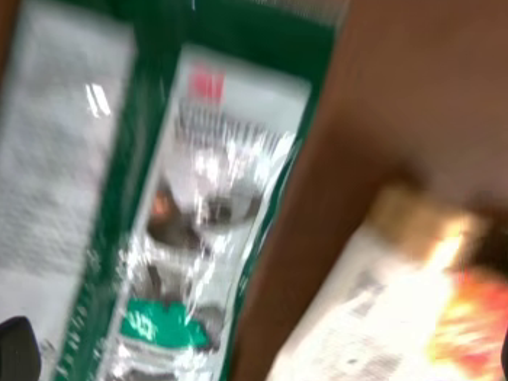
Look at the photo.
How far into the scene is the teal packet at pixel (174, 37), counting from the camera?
~8.5 inches
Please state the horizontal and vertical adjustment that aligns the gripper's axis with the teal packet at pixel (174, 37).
Left 1.8 inches, then up 1.3 inches
